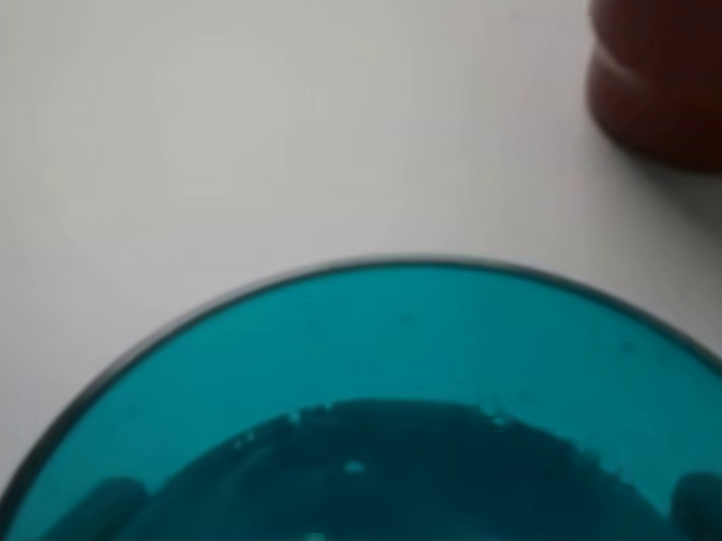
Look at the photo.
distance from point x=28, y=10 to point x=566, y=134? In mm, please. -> 168
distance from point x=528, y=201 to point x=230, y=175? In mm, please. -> 77
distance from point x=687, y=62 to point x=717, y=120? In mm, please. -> 19
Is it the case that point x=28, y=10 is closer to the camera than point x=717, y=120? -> No
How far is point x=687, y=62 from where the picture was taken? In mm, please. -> 231
